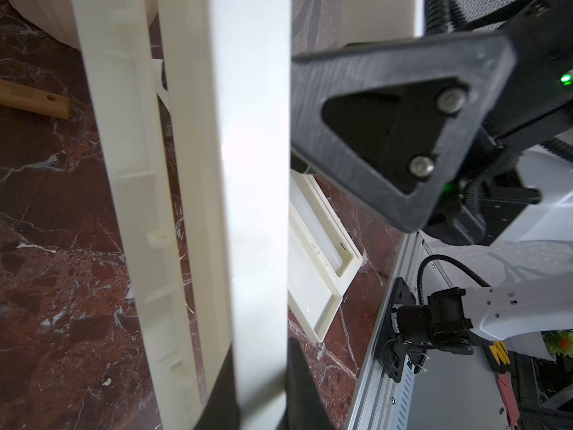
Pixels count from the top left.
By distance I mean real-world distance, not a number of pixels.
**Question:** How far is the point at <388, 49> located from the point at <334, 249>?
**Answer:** The distance is about 32.0 cm.

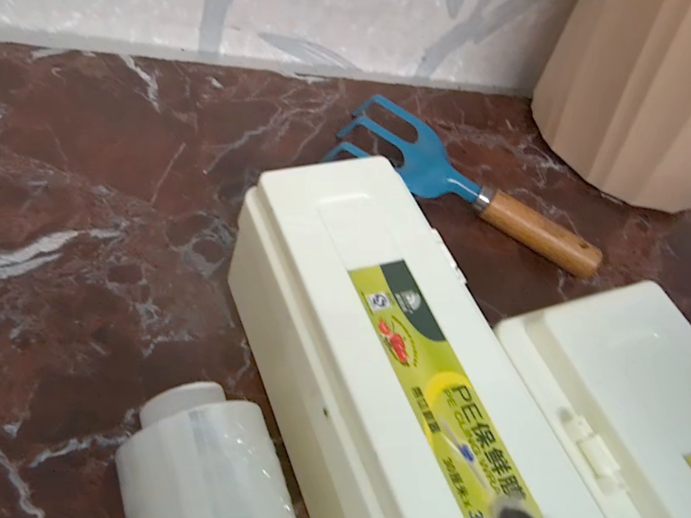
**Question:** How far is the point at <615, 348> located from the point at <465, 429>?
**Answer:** The distance is about 9.0 cm.

